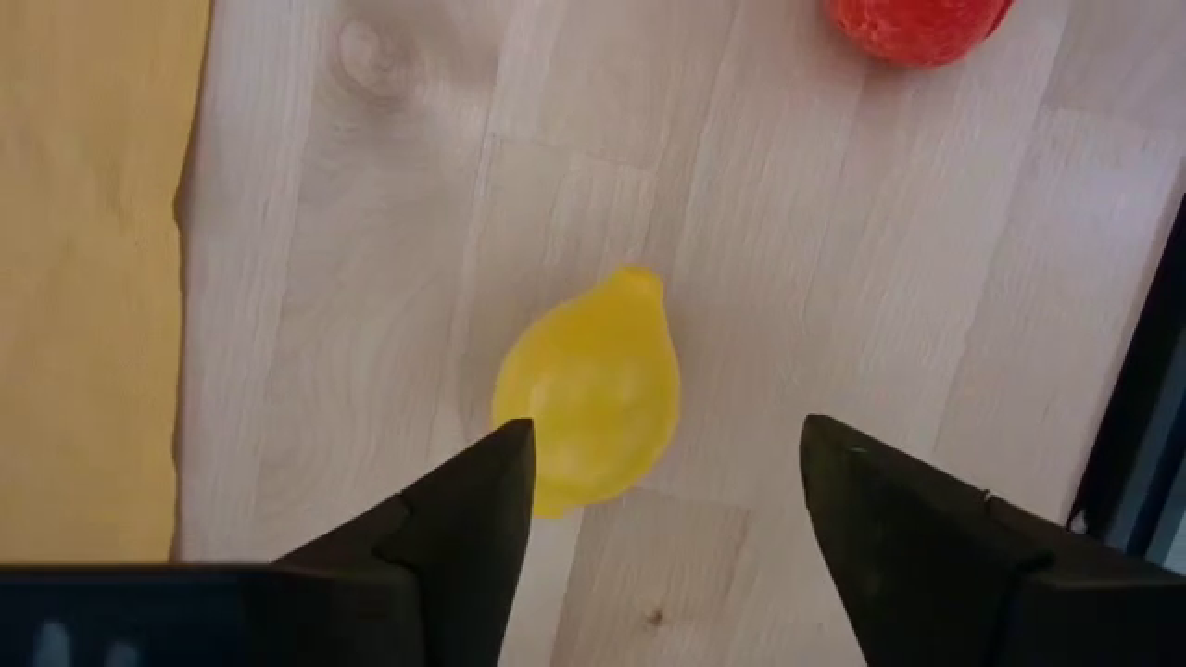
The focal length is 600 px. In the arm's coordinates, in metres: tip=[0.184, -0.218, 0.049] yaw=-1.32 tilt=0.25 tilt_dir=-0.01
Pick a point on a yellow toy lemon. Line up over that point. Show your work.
Yellow toy lemon: pixel (590, 369)
Where the gripper would land: (635, 410)
Offset right in the picture ≈ -0.011 m
Offset up in the picture ≈ 0.010 m
Picture right, in the arm's axes = (cos(yaw), sin(yaw)) = (cos(-1.32), sin(-1.32)) = (0.248, -0.969)
Picture up, in the arm's axes = (-sin(yaw), cos(yaw)) = (0.969, 0.248)
Move = offset right × picture right + offset up × picture up = -0.011 × (0.248, -0.969) + 0.010 × (0.969, 0.248) = (0.007, 0.013) m
New position = tip + move = (0.184, -0.218) + (0.007, 0.013) = (0.191, -0.205) m
Length of the move = √(0.007² + 0.013²) = 0.015 m
Already lined up (within 0.02 m)? 0.015 < 0.02, so yes
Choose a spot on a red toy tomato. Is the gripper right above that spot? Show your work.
Red toy tomato: pixel (920, 34)
Where the gripper would land: (635, 410)
Offset right in the picture ≈ 0.064 m
Offset up in the picture ≈ 0.084 m
Picture right, in the arm's axes = (cos(yaw), sin(yaw)) = (cos(-1.32), sin(-1.32)) = (0.248, -0.969)
Picture up, in the arm's axes = (-sin(yaw), cos(yaw)) = (0.969, 0.248)
Move = offset right × picture right + offset up × picture up = 0.064 × (0.248, -0.969) + 0.084 × (0.969, 0.248) = (0.097, -0.041) m
New position = tip + move = (0.184, -0.218) + (0.097, -0.041) = (0.281, -0.259) m
Length of the move = √(0.097² + (-0.041)²) = 0.105 m
Lined up (within 0.02 m)? 0.105 ≥ 0.02, so no
